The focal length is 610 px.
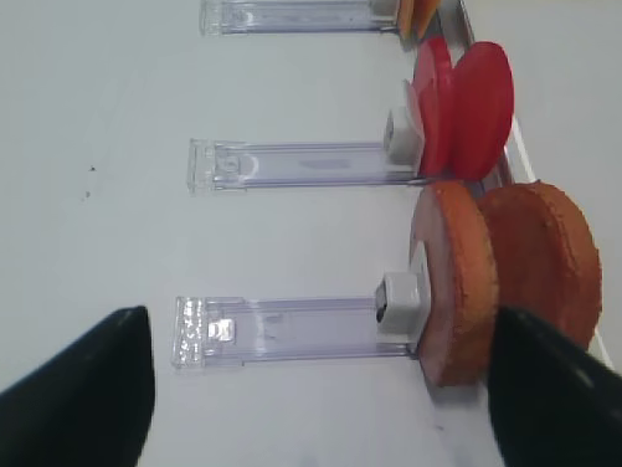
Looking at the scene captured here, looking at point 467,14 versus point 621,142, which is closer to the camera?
point 621,142

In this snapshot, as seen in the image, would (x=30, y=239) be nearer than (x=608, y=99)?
Yes

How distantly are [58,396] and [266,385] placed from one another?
246 millimetres

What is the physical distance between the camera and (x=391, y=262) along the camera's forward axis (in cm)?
36.4

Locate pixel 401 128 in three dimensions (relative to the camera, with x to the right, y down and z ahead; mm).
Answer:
(55, -63, 363)

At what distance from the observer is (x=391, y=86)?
438mm

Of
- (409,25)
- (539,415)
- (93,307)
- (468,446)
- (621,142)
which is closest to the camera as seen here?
(539,415)

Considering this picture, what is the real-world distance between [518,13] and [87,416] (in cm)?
48.6

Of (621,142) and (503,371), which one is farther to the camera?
(621,142)

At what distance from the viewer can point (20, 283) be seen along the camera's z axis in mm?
352

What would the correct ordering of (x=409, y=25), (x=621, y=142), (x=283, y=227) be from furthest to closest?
(x=409, y=25) > (x=621, y=142) > (x=283, y=227)

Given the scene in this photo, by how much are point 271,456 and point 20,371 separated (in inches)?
5.43

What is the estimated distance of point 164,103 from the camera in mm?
424

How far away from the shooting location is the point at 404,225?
378 millimetres

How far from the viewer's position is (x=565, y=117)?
16.72 inches

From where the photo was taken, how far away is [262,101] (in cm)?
42.8

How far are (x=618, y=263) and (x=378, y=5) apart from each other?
0.256m

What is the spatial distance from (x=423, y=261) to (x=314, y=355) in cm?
8.3

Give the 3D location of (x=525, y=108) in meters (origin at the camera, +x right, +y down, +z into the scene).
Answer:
(0.154, -0.089, 0.430)

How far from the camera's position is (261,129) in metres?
0.414

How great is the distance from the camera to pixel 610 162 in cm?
40.5

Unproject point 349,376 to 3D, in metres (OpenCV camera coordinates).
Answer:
(0.020, 0.075, 0.327)

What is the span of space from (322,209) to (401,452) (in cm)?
14.7
